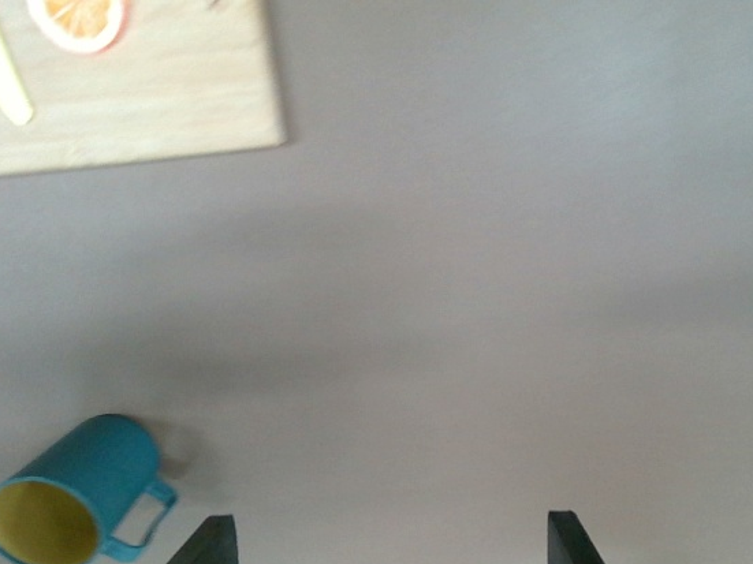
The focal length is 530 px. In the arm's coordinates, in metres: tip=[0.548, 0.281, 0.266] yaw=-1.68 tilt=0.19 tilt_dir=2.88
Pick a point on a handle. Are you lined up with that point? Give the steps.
Handle: pixel (122, 552)
Where the gripper would land: (420, 304)
Error right in the image ≈ -0.253 m
Error up in the image ≈ -0.202 m
Image right, in the arm's axes = (cos(yaw), sin(yaw)) = (cos(-1.68), sin(-1.68)) = (-0.109, -0.994)
Image up, in the arm's axes = (-sin(yaw), cos(yaw)) = (0.994, -0.109)
Move = error right × image right + error up × image up = -0.253 × (-0.109, -0.994) + (-0.202) × (0.994, -0.109) = (-0.173, 0.273) m
Target = tip + move = (0.548, 0.281) + (-0.173, 0.273) = (0.375, 0.554) m
Length of the move = √((-0.173)² + 0.273²) = 0.323 m
Lined up (within 0.02 m)? 0.323 ≥ 0.02, so no
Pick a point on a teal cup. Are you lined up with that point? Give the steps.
Teal cup: pixel (56, 512)
Where the gripper would land: (420, 304)
Error right in the image ≈ -0.281 m
Error up in the image ≈ -0.146 m
Image right, in the arm's axes = (cos(yaw), sin(yaw)) = (cos(-1.68), sin(-1.68)) = (-0.109, -0.994)
Image up, in the arm's axes = (-sin(yaw), cos(yaw)) = (0.994, -0.109)
Move = error right × image right + error up × image up = -0.281 × (-0.109, -0.994) + (-0.146) × (0.994, -0.109) = (-0.114, 0.295) m
Target = tip + move = (0.548, 0.281) + (-0.114, 0.295) = (0.434, 0.576) m
Length of the move = √((-0.114)² + 0.295²) = 0.316 m
Lined up (within 0.02 m)? 0.316 ≥ 0.02, so no
